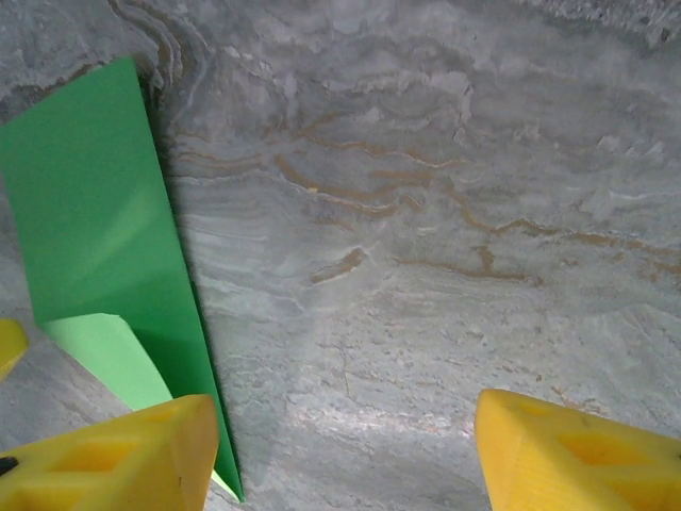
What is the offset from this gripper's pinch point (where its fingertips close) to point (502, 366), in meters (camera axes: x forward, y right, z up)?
(0.042, 0.052, -0.001)

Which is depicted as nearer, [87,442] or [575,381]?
[87,442]

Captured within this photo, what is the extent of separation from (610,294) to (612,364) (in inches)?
0.84

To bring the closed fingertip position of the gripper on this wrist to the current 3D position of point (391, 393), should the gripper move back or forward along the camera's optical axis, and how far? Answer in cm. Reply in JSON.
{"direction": "forward", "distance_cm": 5.8}

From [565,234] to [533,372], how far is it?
1.76 inches

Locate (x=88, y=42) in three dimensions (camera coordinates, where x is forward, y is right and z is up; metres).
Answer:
(0.199, -0.123, 0.104)

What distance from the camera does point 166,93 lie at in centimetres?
18.3

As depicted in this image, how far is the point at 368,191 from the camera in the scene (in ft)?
0.491

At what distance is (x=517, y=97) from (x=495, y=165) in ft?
0.071

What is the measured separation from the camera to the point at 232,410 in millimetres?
181

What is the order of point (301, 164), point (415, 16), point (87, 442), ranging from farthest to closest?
point (301, 164)
point (415, 16)
point (87, 442)

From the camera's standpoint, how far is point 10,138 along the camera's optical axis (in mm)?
222

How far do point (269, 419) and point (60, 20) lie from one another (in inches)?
8.62

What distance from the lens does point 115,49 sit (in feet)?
0.632

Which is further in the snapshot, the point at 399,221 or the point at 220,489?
the point at 220,489

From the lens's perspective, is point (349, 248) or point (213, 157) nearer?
point (349, 248)

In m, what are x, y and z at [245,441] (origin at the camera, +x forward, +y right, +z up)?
(0.179, -0.042, -0.080)

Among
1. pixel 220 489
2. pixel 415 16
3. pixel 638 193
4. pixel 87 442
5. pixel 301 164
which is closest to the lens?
pixel 87 442

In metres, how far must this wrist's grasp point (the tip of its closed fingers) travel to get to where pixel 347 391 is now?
0.067

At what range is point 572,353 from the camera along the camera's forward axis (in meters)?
0.127

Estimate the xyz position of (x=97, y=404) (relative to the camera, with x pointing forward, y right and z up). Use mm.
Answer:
(215, -128, -77)

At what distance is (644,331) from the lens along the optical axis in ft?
0.393

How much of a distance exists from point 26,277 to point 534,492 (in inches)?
10.50

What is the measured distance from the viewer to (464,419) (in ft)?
0.465

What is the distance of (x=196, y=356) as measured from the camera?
0.184 metres

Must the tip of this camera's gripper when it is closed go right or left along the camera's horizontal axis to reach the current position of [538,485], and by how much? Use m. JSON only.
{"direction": "right", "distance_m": 0.031}

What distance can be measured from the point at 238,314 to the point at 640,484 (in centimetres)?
14.6
